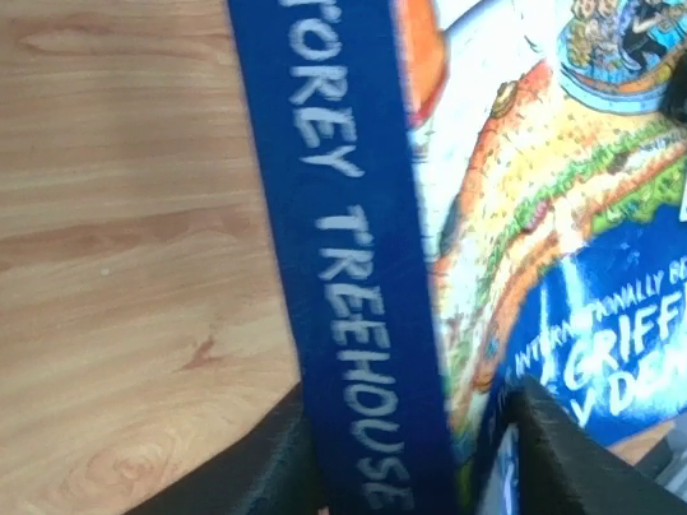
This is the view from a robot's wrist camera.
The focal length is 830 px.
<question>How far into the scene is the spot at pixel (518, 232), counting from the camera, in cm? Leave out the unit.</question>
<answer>13.3</answer>
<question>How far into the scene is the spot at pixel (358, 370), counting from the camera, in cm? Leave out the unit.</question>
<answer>11.5</answer>
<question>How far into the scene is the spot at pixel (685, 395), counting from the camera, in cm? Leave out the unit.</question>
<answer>17.4</answer>
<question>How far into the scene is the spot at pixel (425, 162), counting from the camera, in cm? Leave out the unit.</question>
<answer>10.8</answer>
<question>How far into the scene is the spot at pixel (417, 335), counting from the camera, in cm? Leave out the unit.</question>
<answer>11.1</answer>
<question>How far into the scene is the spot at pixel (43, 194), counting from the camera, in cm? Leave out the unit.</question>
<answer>36.4</answer>
